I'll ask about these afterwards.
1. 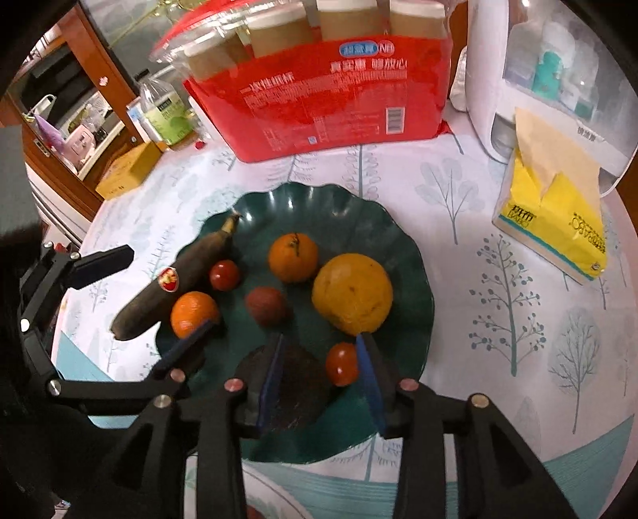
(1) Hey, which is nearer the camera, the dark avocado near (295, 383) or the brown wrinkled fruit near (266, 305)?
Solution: Measured from the camera, the closer of the dark avocado near (295, 383) and the brown wrinkled fruit near (266, 305) is the dark avocado.
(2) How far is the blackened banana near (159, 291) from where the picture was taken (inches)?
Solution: Relative to the camera, the blackened banana near (159, 291) sits at a depth of 7 inches.
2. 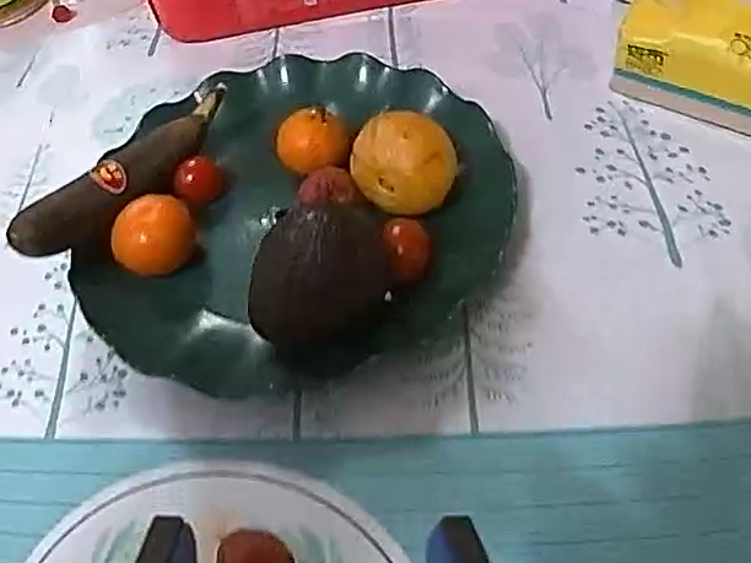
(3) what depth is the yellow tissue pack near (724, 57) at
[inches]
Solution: Seen from the camera, the yellow tissue pack near (724, 57) lies at a depth of 14 inches.
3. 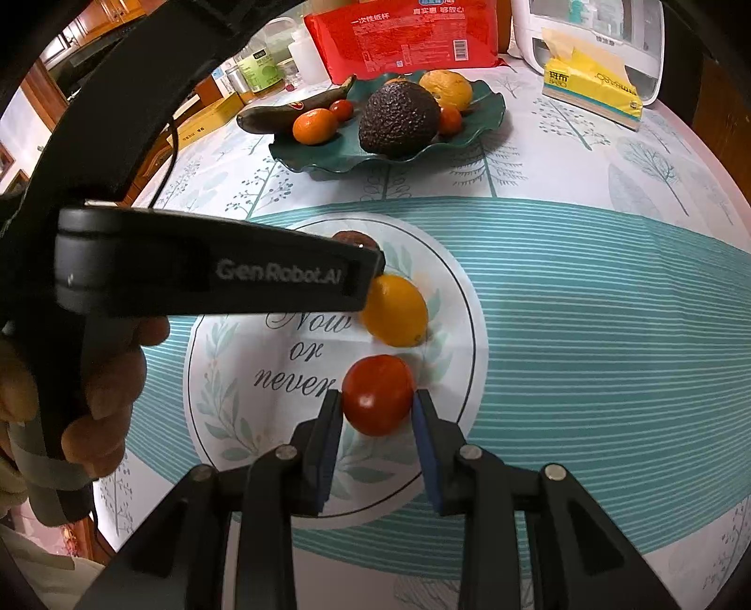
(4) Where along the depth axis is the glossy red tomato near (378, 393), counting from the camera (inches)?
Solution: The camera sees the glossy red tomato near (378, 393) at a depth of 4 inches.
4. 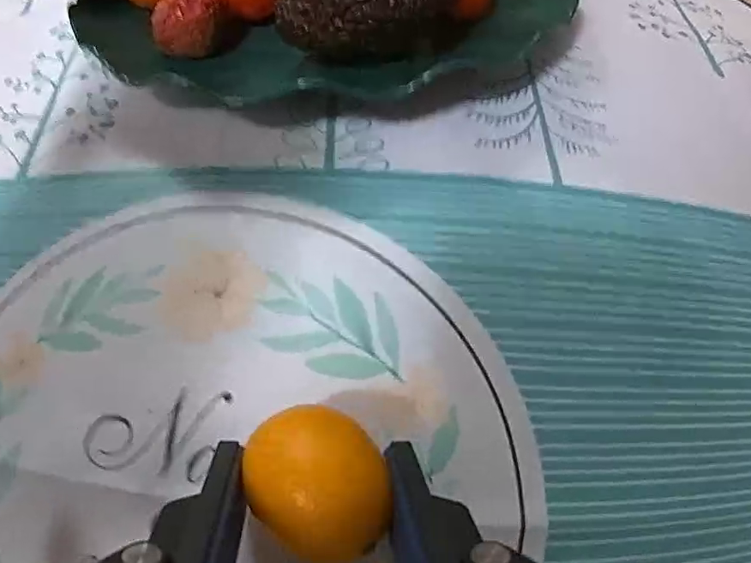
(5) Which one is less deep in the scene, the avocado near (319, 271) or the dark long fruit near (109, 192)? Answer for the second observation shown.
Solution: Looking at the avocado near (319, 271) and the dark long fruit near (109, 192), what sits nearer the lens is the avocado.
